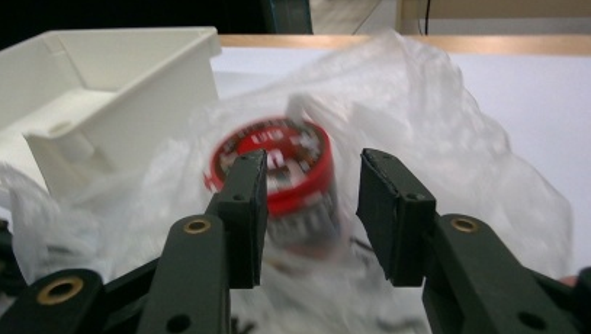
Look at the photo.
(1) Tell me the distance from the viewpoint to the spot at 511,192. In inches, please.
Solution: 7.9 in.
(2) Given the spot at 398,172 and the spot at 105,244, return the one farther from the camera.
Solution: The spot at 105,244.
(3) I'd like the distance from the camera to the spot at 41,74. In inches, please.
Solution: 17.0 in.
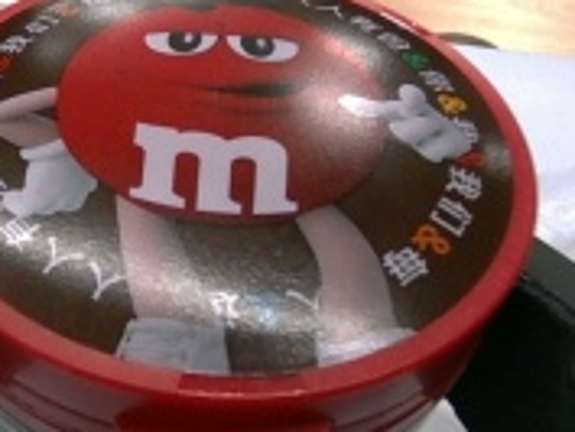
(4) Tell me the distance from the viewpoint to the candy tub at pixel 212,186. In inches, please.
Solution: 2.7 in.
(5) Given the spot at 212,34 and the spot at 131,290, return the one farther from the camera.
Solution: The spot at 212,34.
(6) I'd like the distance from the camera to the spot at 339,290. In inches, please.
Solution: 2.5 in.
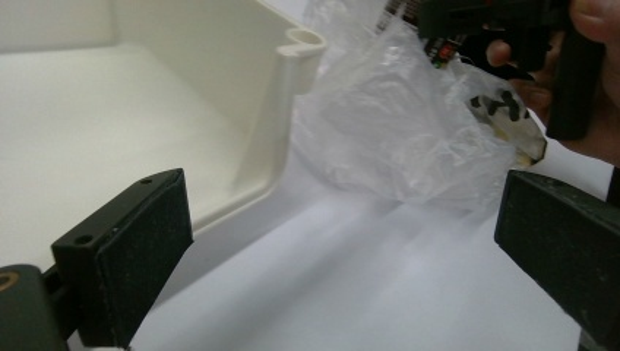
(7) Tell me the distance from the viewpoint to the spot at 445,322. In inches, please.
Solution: 6.0 in.
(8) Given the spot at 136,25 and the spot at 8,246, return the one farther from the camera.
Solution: The spot at 136,25.
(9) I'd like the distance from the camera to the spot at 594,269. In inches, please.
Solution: 2.6 in.
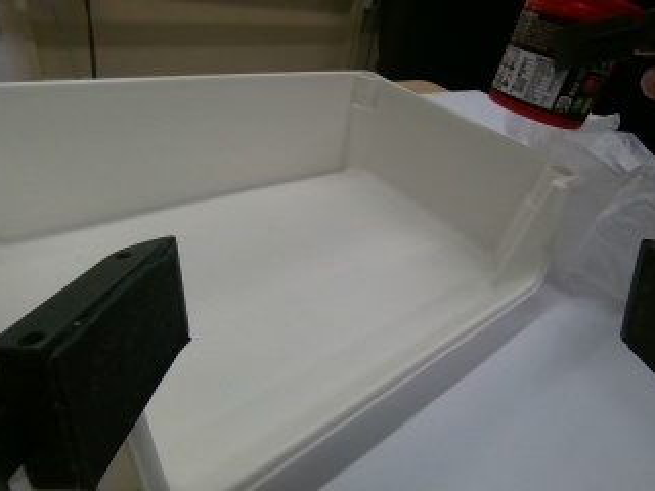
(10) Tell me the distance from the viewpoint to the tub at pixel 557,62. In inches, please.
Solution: 9.6 in.
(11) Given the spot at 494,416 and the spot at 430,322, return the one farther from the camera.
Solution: The spot at 430,322.
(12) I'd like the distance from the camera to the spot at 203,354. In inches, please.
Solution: 8.4 in.
